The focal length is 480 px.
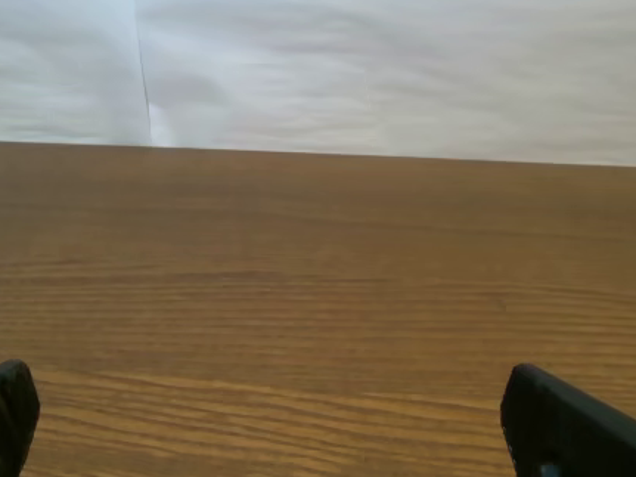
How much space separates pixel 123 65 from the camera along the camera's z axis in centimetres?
58.1

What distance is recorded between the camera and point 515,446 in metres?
0.097

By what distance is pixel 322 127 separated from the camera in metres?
0.623

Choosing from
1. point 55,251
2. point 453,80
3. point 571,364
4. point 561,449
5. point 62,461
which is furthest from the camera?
point 453,80

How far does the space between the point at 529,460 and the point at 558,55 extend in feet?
1.915

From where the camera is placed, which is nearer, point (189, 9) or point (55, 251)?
point (55, 251)

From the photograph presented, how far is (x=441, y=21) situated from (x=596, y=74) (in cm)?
19.0

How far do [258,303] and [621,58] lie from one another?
0.496 metres

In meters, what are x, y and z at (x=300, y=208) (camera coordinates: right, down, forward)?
(-0.020, -0.031, 0.514)

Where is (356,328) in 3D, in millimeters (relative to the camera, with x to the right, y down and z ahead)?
(27, 67, 364)

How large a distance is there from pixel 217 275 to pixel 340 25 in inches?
12.94

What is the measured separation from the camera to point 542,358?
0.352 m

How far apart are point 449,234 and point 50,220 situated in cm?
40.0

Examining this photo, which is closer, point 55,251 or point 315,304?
point 315,304

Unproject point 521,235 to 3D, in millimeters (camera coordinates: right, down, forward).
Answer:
(195, -3, 490)

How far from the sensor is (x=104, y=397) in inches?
11.54

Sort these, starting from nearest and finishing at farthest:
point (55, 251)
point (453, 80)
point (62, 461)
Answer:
point (62, 461)
point (55, 251)
point (453, 80)

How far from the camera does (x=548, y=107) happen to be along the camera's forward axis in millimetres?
604

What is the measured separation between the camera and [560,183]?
1.950 feet

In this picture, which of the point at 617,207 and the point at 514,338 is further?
the point at 617,207

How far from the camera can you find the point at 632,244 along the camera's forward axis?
48.8cm

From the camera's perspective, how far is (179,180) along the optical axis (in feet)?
1.820

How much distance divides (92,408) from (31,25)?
501 mm
